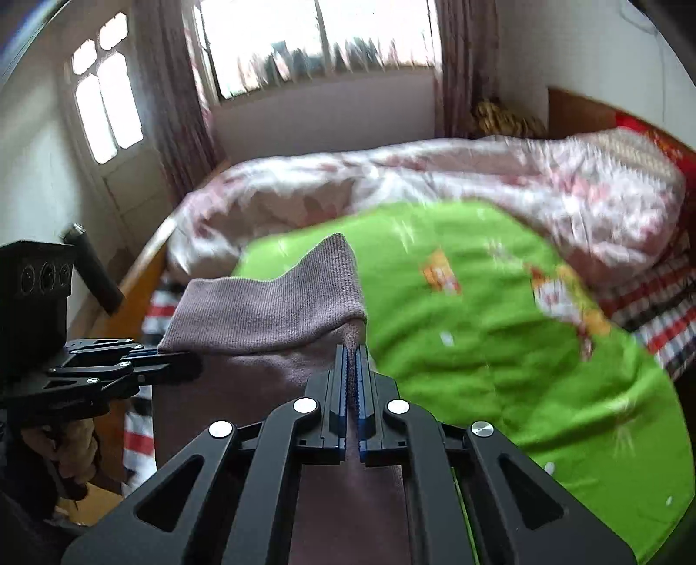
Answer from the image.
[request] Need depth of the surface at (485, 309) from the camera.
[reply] 8.6 in
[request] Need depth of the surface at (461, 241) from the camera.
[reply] 11.3 in
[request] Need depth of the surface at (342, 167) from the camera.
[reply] 27.6 in
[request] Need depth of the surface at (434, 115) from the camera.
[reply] 60.7 in
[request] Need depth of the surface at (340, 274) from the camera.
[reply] 6.0 in
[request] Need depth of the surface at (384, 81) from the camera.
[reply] 54.5 in
